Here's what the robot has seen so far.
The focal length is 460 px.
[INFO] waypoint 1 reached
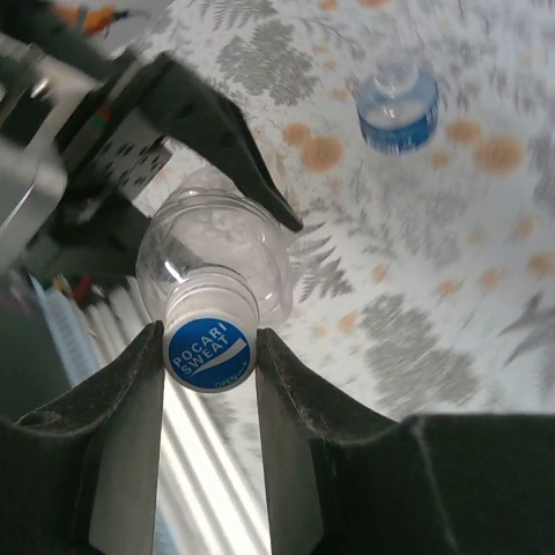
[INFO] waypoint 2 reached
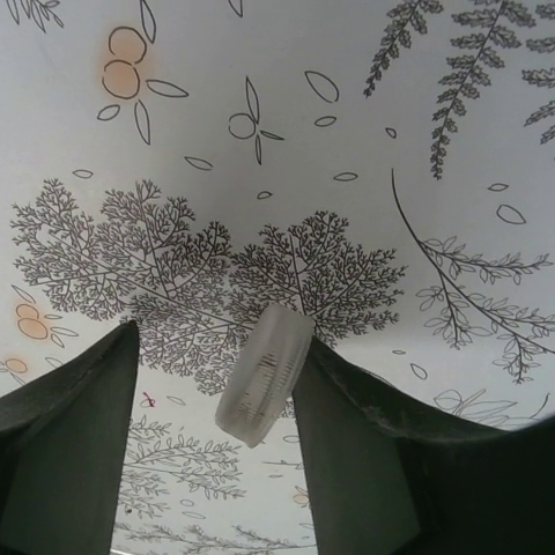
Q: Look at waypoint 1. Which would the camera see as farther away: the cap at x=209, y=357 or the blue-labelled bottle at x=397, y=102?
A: blue-labelled bottle
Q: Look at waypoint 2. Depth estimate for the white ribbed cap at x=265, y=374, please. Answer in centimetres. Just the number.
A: 12.4
